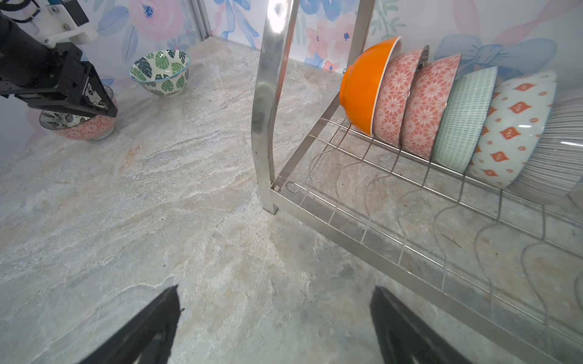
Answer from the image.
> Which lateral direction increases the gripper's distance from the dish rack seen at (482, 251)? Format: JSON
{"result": "left"}
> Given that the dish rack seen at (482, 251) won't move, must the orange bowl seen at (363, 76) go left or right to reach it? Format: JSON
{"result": "right"}
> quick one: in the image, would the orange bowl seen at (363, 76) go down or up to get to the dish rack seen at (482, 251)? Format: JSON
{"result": "down"}
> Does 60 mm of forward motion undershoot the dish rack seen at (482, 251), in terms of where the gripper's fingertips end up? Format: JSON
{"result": true}
